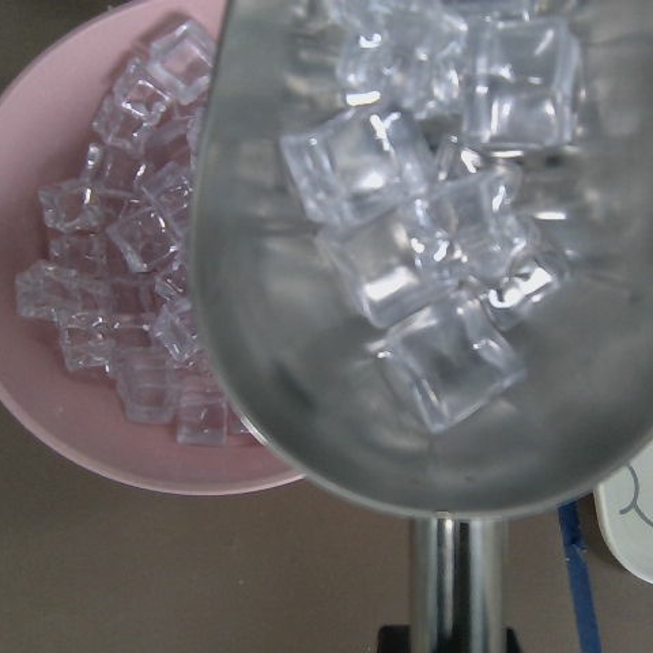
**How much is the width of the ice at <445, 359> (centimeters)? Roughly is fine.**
3 centimeters.

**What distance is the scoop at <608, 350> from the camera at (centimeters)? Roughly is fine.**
13 centimeters.

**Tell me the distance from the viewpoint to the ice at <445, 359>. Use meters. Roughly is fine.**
0.13 meters.

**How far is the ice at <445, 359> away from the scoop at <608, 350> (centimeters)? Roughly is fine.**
4 centimeters.

